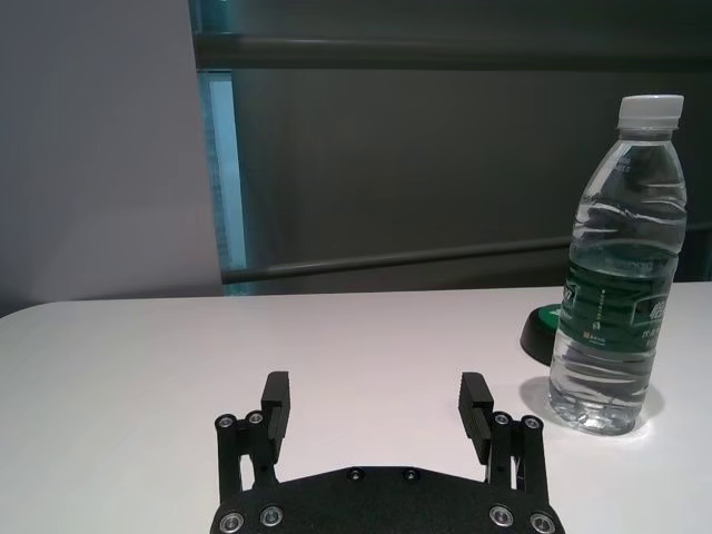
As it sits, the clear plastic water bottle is 216 mm tall.
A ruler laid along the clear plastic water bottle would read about 221 mm.
